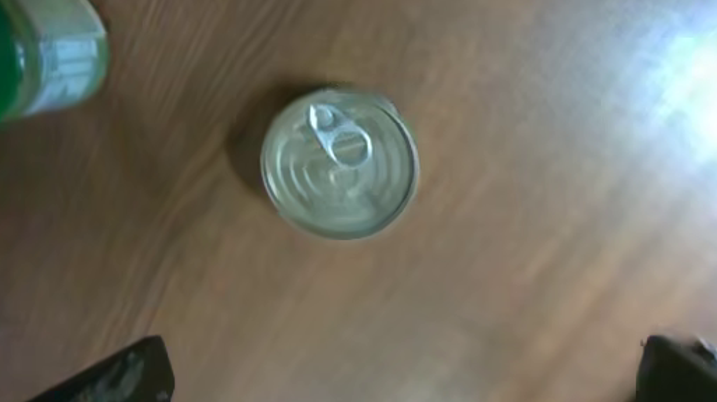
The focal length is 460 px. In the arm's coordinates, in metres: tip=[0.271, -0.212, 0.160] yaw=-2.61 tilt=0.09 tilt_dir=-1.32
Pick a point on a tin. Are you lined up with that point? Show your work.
Tin: at (338, 165)
Spot straight below the gripper: (402, 173)
Gap right in the picture ≈ -0.031 m
Gap up in the picture ≈ 0.004 m
Picture right, in the arm's axes = (cos(yaw), sin(yaw)) = (cos(-2.61), sin(-2.61)) = (-0.862, -0.507)
Picture up, in the arm's axes = (-sin(yaw), cos(yaw)) = (0.507, -0.862)
Move = gap right · picture right + gap up · picture up = -0.031 · (-0.862, -0.507) + 0.004 · (0.507, -0.862) = (0.029, 0.012) m
Target = tip + move = (0.271, -0.212) + (0.029, 0.012) = (0.300, -0.200) m
Length of the move = √(0.029² + 0.012²) = 0.031 m
Lined up (within 0.02 m)? 0.031 ≥ 0.02, so no
